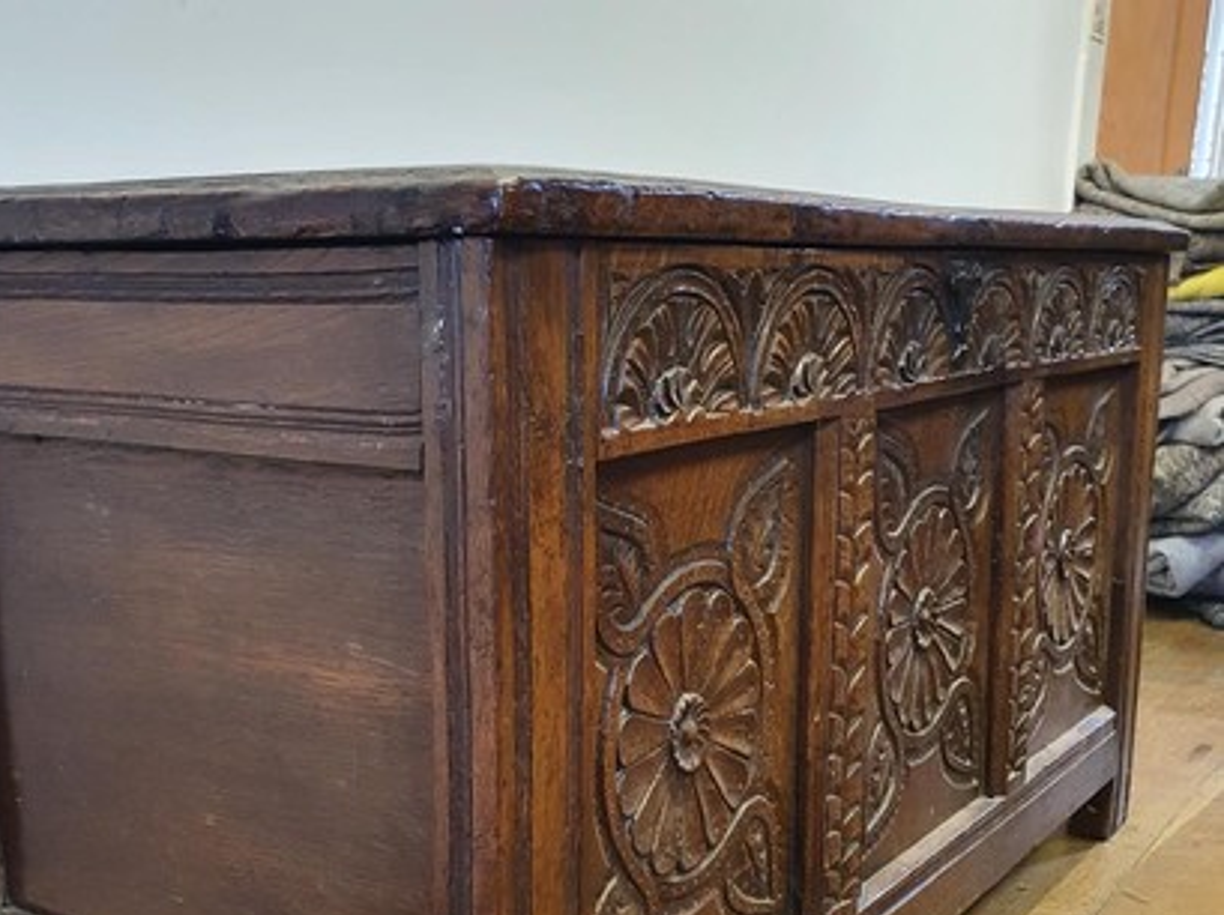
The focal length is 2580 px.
the depth at the carved border strip?
Options: 488 cm | 316 cm | 754 cm | 204 cm
Answer: 204 cm
